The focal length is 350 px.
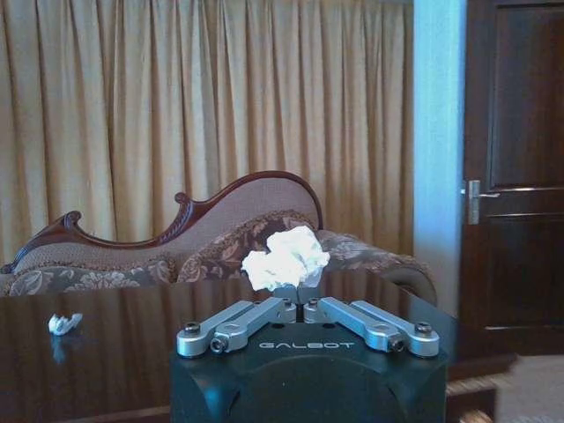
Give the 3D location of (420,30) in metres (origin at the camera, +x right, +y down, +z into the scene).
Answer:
(0.912, -1.172, 2.186)

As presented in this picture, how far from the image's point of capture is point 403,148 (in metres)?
2.776

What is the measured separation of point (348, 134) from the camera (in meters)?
2.697

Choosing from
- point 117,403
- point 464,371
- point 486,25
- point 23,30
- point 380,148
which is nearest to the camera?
point 117,403

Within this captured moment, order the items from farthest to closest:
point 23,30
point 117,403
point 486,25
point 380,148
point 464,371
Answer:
point 380,148
point 23,30
point 486,25
point 464,371
point 117,403

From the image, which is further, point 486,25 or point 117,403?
point 486,25

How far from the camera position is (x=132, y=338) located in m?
0.516

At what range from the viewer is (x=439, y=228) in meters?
2.112

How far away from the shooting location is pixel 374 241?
272.7 cm

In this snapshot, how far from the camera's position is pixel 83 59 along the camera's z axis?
2.221 m

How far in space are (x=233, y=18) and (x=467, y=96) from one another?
5.350 feet

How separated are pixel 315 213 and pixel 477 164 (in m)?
0.910

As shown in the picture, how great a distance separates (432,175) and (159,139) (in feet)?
5.953

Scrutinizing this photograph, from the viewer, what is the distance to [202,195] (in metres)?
2.411

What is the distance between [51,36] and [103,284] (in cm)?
168.8

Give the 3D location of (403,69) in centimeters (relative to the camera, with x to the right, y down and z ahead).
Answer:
(99.1, -114.6, 271.6)

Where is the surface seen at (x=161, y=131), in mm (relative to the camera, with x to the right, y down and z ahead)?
(-802, -564, 2368)

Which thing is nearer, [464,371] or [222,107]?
[464,371]

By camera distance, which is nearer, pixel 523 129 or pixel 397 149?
pixel 523 129

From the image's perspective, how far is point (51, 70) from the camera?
7.189 ft

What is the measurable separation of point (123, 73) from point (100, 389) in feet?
7.741

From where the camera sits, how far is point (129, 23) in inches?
89.25

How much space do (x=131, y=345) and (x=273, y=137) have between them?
7.237 feet
